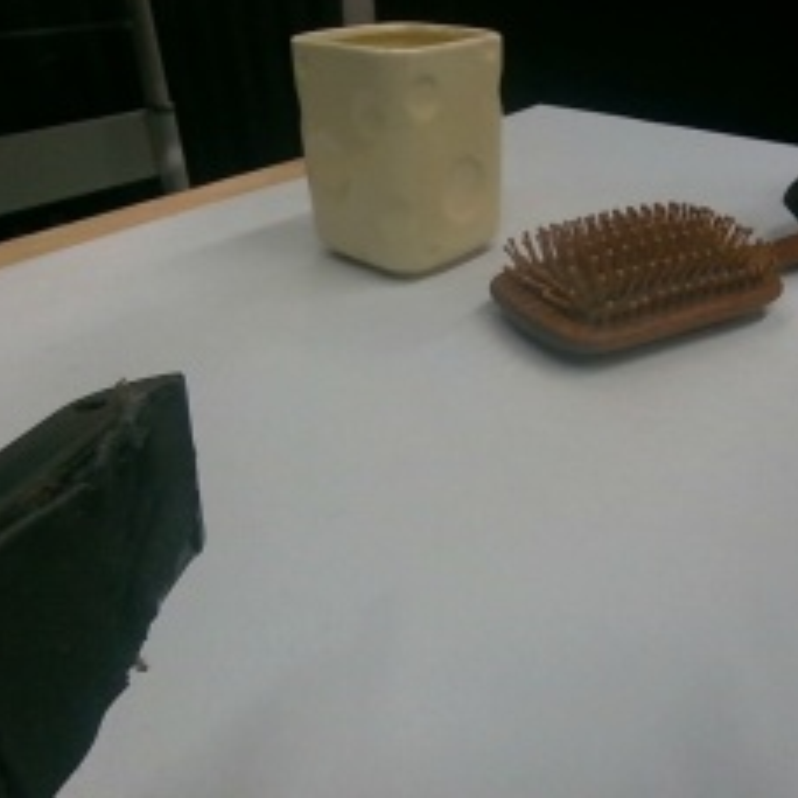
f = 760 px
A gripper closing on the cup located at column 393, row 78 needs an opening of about 9.6 cm.
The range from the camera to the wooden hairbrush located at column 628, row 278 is 33.2 cm.
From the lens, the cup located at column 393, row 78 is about 33.3 cm away.
